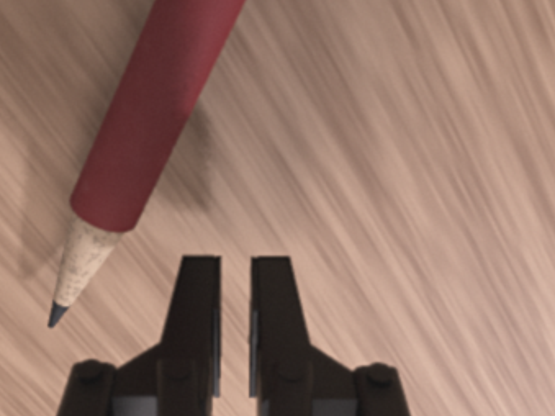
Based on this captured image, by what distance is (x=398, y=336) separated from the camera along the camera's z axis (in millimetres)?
192

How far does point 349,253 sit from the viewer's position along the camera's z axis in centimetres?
17.8

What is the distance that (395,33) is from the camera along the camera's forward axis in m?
0.15

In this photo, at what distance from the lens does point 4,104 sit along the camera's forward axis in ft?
0.50

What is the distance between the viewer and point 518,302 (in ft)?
0.62

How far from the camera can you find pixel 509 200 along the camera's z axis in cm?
17.3
